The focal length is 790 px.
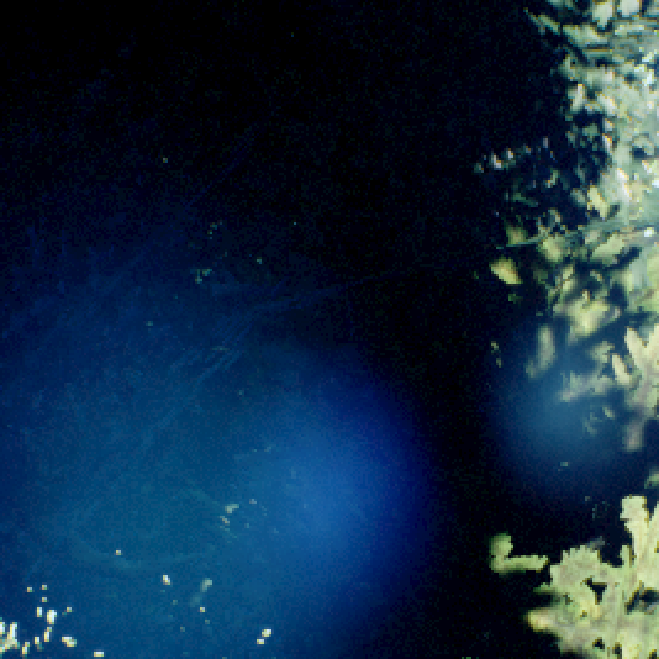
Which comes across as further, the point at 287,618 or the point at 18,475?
the point at 287,618

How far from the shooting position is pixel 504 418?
6.10 metres

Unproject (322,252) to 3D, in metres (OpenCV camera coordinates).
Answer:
(-0.03, -0.88, 9.99)

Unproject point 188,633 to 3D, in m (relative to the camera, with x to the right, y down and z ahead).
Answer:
(-3.45, 7.60, 19.66)

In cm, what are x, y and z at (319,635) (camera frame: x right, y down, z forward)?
(-11, 332, 832)

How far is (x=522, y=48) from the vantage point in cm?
725

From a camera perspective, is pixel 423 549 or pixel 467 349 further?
pixel 423 549

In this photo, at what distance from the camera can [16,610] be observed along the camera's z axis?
9953 millimetres

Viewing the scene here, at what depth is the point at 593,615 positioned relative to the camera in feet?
15.3

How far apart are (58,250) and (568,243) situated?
4.39 meters

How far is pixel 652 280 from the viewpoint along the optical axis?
7.24m

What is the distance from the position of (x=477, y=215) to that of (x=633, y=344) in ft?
6.79

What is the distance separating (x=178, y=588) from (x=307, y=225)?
578 cm

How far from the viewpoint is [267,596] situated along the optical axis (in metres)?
7.62

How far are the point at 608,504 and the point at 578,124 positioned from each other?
4410 millimetres

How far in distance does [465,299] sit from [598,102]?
2.19 metres

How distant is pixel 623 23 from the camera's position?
738 centimetres

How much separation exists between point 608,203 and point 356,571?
4.39 meters

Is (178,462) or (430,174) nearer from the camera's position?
(430,174)

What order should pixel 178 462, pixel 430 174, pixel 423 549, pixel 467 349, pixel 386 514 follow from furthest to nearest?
pixel 178 462
pixel 430 174
pixel 386 514
pixel 423 549
pixel 467 349

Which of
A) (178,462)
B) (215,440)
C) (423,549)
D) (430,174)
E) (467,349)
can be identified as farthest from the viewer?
(178,462)

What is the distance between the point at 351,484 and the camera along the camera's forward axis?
717 centimetres

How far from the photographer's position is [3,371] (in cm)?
713
